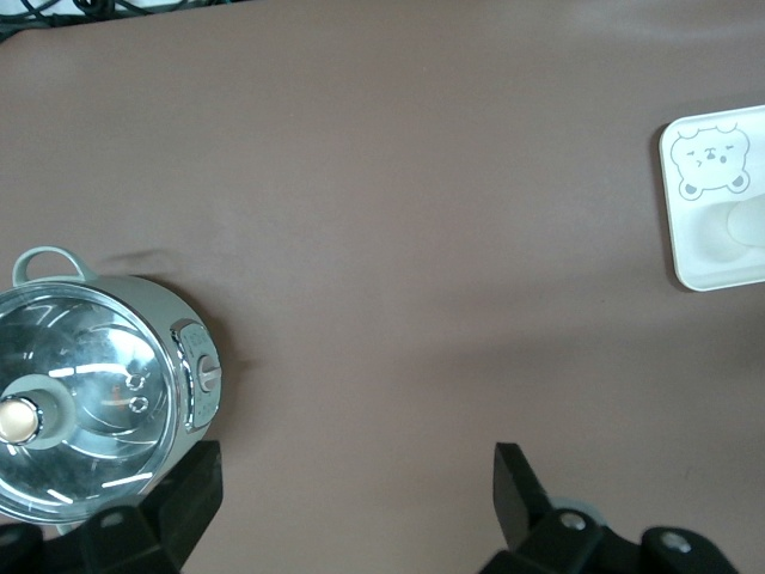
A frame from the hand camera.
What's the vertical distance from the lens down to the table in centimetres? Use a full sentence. The lens's height over the table is 59.2 centimetres.
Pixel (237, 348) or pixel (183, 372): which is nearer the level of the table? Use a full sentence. The one that's lower is pixel (237, 348).
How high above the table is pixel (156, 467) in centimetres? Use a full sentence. Measured up from the table, pixel (156, 467) is at 12.7 centimetres.
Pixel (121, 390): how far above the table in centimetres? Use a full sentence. Measured up from the table, pixel (121, 390) is at 6.9 centimetres.
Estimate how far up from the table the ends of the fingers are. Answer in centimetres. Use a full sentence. To bring its tips level with the table, the hand must descend 43.0 centimetres.
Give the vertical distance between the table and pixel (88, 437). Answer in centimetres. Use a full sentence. Pixel (88, 437) is 7.9 centimetres above the table.
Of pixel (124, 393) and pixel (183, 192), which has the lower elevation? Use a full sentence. Of pixel (124, 393) and pixel (183, 192), pixel (183, 192) is lower.
